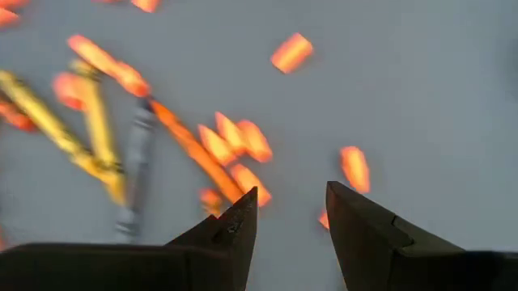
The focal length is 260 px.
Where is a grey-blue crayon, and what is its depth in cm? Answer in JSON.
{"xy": [144, 120], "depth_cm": 15.8}
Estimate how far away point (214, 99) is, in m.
0.171
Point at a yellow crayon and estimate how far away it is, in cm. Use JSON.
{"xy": [87, 84], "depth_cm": 15.9}
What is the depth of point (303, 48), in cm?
17.3
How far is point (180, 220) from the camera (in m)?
0.154
